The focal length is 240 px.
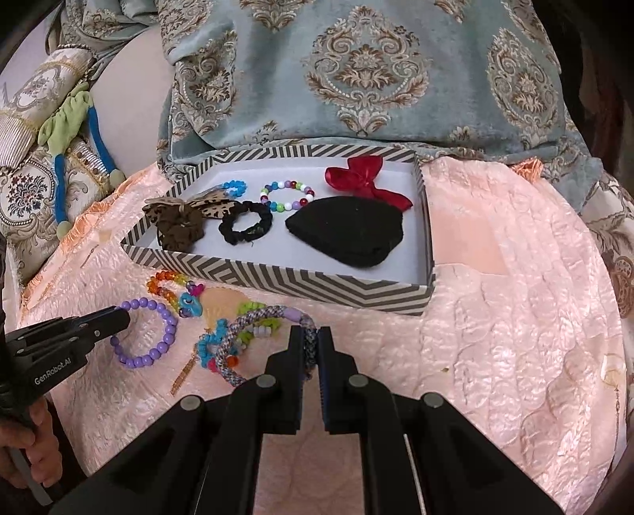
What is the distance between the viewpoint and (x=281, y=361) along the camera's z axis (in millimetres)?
90

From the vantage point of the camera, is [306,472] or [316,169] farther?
[316,169]

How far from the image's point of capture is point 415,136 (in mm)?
313

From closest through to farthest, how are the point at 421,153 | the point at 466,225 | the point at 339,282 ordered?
1. the point at 339,282
2. the point at 466,225
3. the point at 421,153

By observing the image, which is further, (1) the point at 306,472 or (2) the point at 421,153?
(2) the point at 421,153

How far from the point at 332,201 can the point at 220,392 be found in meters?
0.177

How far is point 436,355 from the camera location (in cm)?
13.8

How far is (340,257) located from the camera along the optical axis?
0.201m

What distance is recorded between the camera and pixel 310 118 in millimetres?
347

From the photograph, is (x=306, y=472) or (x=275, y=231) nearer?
(x=306, y=472)

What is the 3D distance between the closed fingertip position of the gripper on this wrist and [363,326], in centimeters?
5.2

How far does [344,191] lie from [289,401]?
25.2 centimetres

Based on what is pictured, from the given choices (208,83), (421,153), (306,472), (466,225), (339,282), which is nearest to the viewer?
(306,472)

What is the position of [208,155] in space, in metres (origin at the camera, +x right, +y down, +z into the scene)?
(-0.199, -0.235, 0.425)

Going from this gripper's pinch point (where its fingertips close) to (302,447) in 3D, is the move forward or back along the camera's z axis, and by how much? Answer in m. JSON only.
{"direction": "back", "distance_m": 0.019}

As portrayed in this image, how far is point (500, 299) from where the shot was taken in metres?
0.151

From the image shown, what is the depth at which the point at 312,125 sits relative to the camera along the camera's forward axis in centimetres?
35.1

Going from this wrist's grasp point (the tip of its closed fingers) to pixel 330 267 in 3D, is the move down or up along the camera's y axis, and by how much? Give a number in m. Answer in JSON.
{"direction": "up", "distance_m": 0.039}

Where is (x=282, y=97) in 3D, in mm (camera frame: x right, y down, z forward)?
(-42, -306, 347)

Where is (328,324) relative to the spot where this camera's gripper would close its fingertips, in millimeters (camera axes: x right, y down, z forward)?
(14, 1, 40)

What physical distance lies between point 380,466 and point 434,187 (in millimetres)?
310

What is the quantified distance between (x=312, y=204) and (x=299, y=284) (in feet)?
0.293

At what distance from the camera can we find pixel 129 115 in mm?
479

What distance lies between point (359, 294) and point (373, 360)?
45mm

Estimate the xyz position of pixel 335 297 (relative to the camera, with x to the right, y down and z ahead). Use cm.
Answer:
(2.1, 1.9, 17.2)

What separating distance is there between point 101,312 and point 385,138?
1.416 feet

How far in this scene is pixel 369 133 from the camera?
0.333 metres
